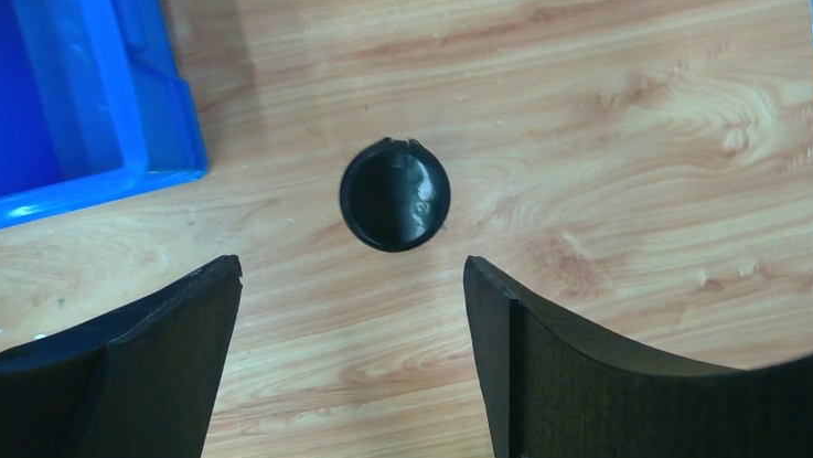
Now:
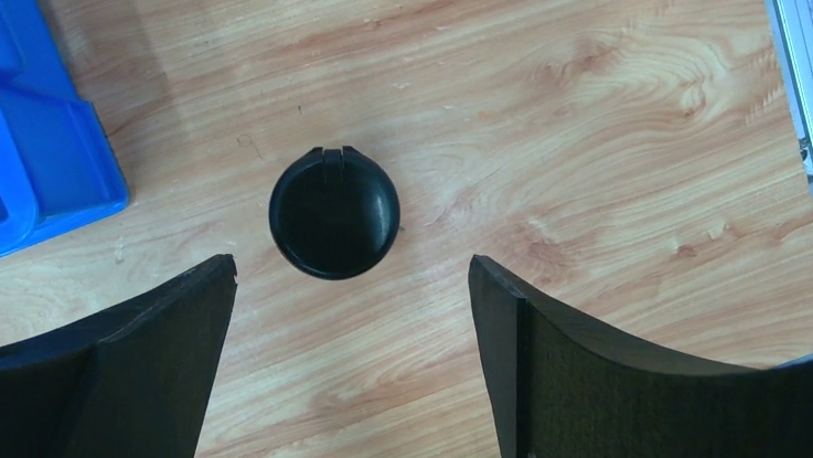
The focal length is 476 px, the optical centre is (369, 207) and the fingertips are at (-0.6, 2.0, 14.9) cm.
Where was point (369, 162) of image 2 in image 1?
[431, 157]
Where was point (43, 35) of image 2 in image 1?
[159, 21]
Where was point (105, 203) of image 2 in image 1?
[189, 170]
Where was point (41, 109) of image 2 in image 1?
[152, 83]
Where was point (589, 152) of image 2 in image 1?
[628, 179]
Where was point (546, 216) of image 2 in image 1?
[580, 233]
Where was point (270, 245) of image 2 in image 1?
[324, 226]
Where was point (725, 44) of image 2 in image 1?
[774, 92]
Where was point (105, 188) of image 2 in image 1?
[191, 156]
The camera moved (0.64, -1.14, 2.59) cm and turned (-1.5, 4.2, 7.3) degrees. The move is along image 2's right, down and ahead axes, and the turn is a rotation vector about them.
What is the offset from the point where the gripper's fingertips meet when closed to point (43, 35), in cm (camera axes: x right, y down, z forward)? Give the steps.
Same point in image 1: (159, 21)
Lens distortion: small
Corrected for the turn = (159, 21) rotated by (1.5, -4.2, -7.3) degrees = (89, 31)
Shift in x = 89 − 43 = 46 px
Pixels from centre = 89 − 369 = -280 px
Depth = (focal length × move right − pixels from centre × move ahead) / shift = (476 × 0.64 − (-280) × 2.59) / 46 = (304.64 − (-725.2)) / 46 = 1029.84 / 46 = 22.4 cm
Right of the camera ≈ -15.6 cm
Down from the camera ≈ -8.2 cm
From the fingertips = (right, down, depth) − fingertips = (-15.6, -8.2, 22.4) − (-0.6, 2.0, 14.9) = (-15.0, -10.2, 7.5) cm
Between the fingers? no
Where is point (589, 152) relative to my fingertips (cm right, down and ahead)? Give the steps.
Same point in image 1: (628, 179)
Lens distortion: small
Corrected for the turn = (628, 179) rotated by (1.5, -4.2, -7.3) degrees = (579, 138)
Shift in y = 138 − 152 = -14 px
Pixels from centre = 138 − 207 = -69 px
Depth = (focal length × move down − pixels from centre × move ahead) / shift = (476 × (-1.14) − (-69) × 2.59) / (-14) = (-542.64 − (-178.71)) / (-14) = -363.93 / (-14) = 26.0 cm
Right of the camera = (x − centre x) × depth / focal length = (589 − 369) × 26.0 / 476 = 12.0 cm
Down from the camera = (y − centre y) × depth / focal length = (152 − 207) × 26.0 / 476 = -3.0 cm
From the fingertips = (right, down, depth) − fingertips = (12.0, -3.0, 26.0) − (-0.6, 2.0, 14.9) = (12.6, -5.0, 11.1) cm
Between the fingers? no
